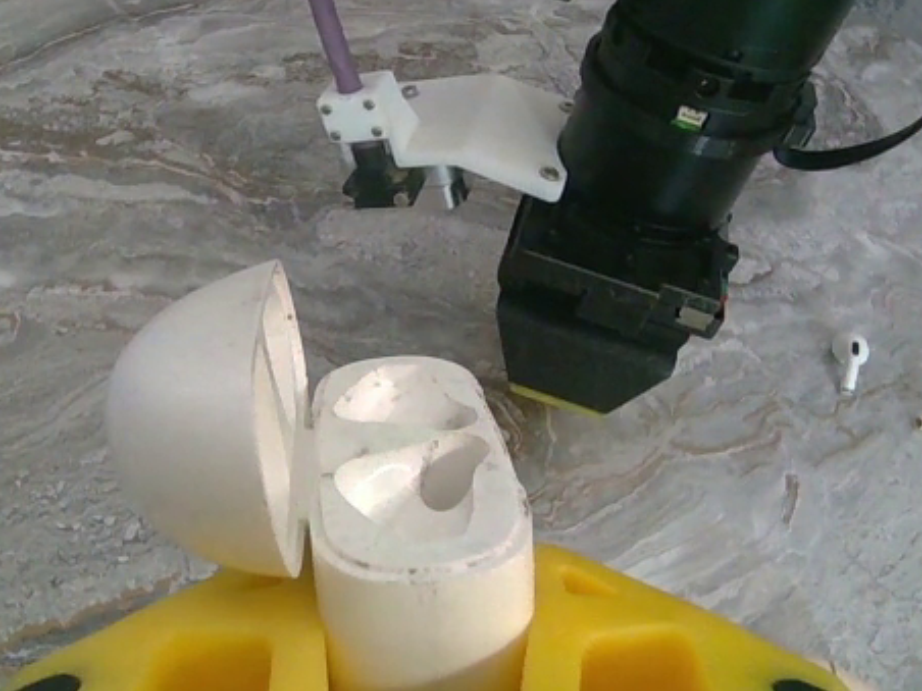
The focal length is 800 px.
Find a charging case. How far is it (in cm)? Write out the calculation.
Location: (419, 520)
Edges: (170, 308), (519, 656)
Span in the image = √((519 - 170)² + (656 - 308)²) = 493 px
Real span ≈ 4.5 cm
Depth = focal length × real span / span in the image = 800 × 4.5 / 493 = 7.3 cm
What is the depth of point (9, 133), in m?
0.34
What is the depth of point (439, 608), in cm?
6.3
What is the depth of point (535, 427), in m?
0.31
